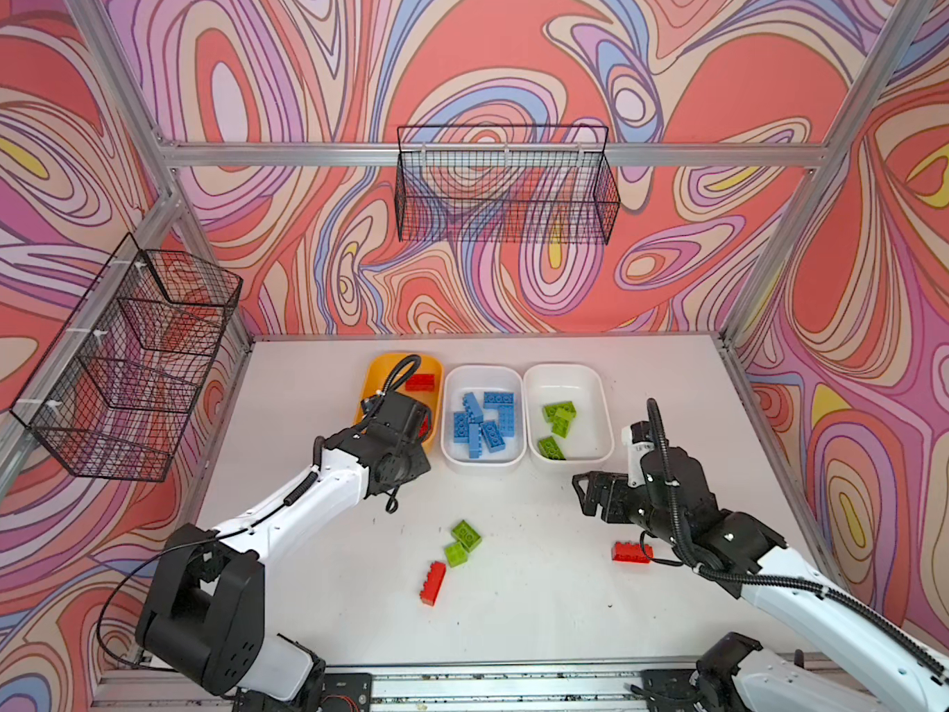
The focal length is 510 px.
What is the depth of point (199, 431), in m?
1.08
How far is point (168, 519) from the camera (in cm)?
96.5
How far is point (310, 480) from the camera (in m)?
0.55
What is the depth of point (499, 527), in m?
0.93
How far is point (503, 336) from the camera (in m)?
1.29
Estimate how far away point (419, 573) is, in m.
0.87
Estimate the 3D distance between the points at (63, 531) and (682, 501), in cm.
82.7
